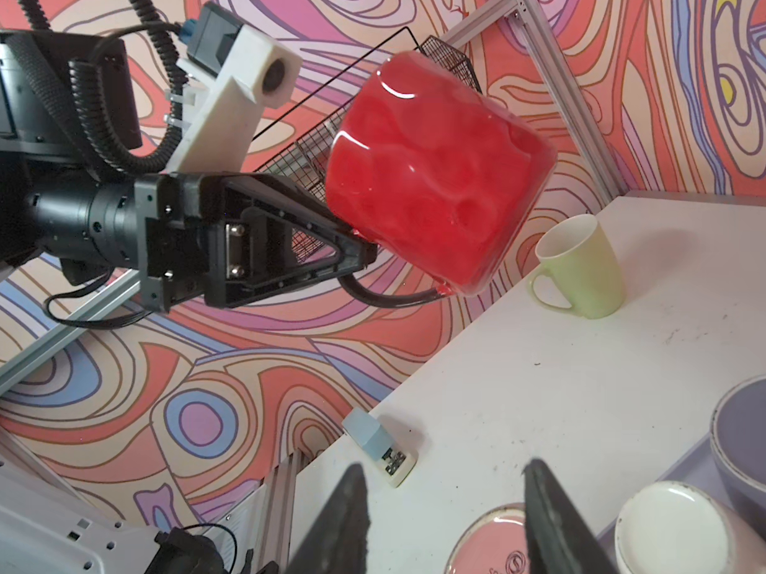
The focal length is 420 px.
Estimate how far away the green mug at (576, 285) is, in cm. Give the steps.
True span ≈ 11.8 cm
Edge pixels: (552, 228), (591, 318)
Span in pixels = sqrt((591 - 552)^2 + (318 - 228)^2) = 98 px
Distance = focal length * true span / span in pixels = 420 * 11.8 / 98 = 50.6 cm
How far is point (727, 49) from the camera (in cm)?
47.9
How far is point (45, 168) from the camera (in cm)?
24.4
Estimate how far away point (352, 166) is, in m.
0.178
